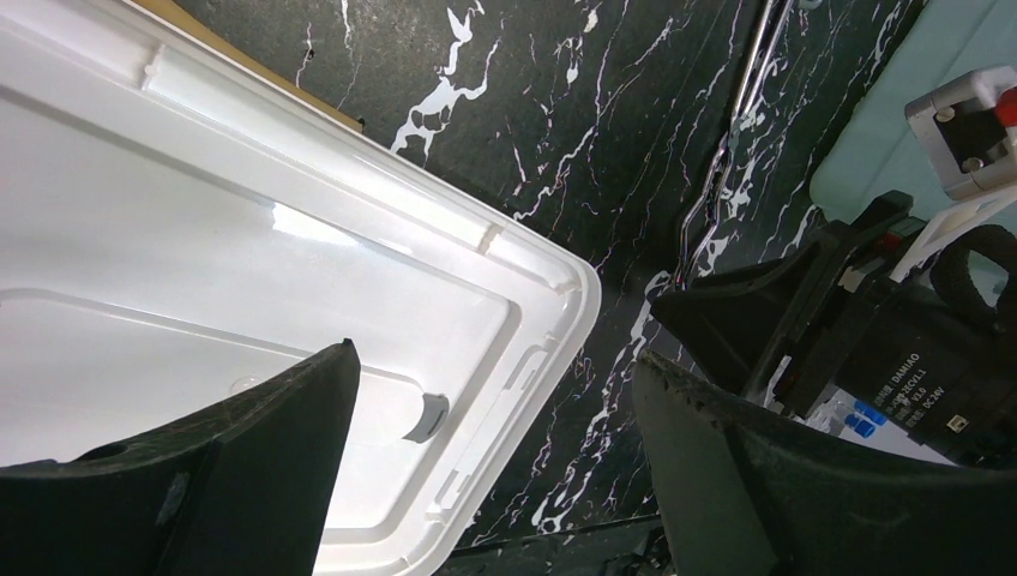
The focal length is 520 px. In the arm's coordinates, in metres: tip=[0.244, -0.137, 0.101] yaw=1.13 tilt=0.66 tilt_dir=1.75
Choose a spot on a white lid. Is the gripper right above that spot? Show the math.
White lid: at (227, 239)
Where the gripper would land: (386, 253)
Gap right in the image ≈ -0.055 m
Gap up in the image ≈ 0.018 m
Image right, in the arm's axes = (cos(yaw), sin(yaw)) = (cos(1.13), sin(1.13)) = (0.427, 0.904)
Image up, in the arm's axes = (-sin(yaw), cos(yaw)) = (-0.904, 0.427)
Move = gap right × image right + gap up × image up = -0.055 × (0.427, 0.904) + 0.018 × (-0.904, 0.427) = (-0.040, -0.042) m
Target = tip + move = (0.244, -0.137) + (-0.040, -0.042) = (0.204, -0.179) m
Length of the move = √((-0.040)² + (-0.042)²) = 0.058 m
Lined up (within 0.02 m)? 0.058 ≥ 0.02, so no
